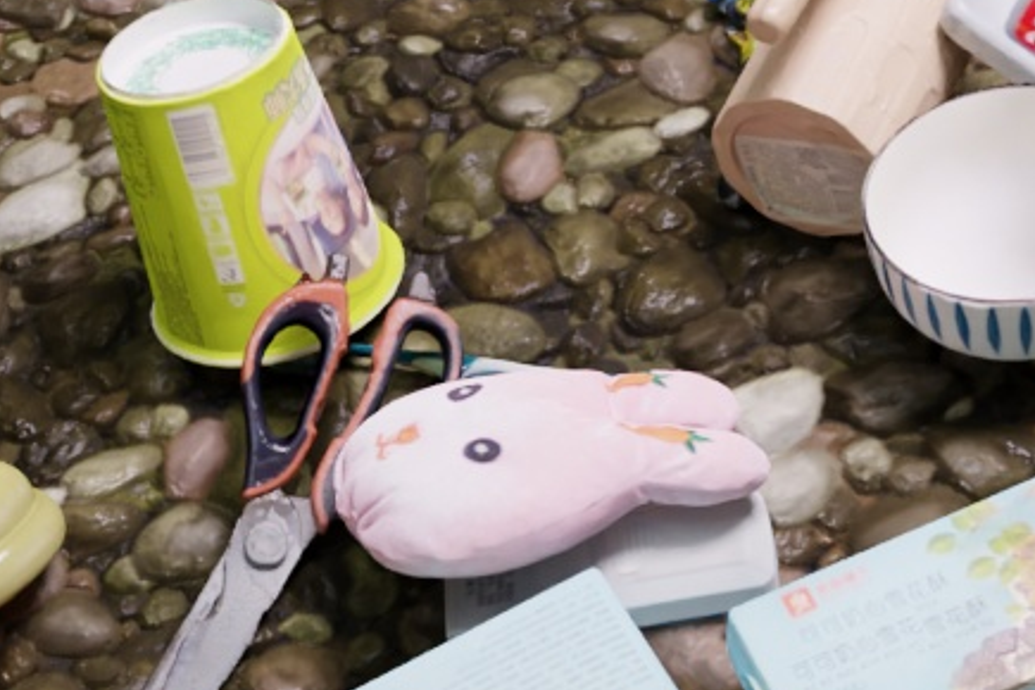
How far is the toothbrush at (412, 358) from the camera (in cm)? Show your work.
Opposite edges: (270, 356), (513, 371)
Physical span across the view ≈ 10.0 cm
Span in the image = √((513 − 270)² + (371 − 356)²) = 243 px
Focal length ≈ 2180 px
Depth = focal length × physical span / span in the image = 2180 × 10.0 / 243 = 89.7 cm
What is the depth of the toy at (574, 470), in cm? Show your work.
Opposite edges: (332, 517), (731, 396)
Physical span across the view ≈ 15.6 cm
Span in the image = √((731 − 332)² + (517 − 396)²) = 417 px
Depth = focal length × physical span / span in the image = 2180 × 15.6 / 417 = 81.6 cm
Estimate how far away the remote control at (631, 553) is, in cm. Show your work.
Opposite edges: (444, 595), (777, 551)
Physical span across the view ≈ 12.6 cm
Span in the image = √((777 − 444)² + (595 − 551)²) = 336 px
Depth = focal length × physical span / span in the image = 2180 × 12.6 / 336 = 81.8 cm
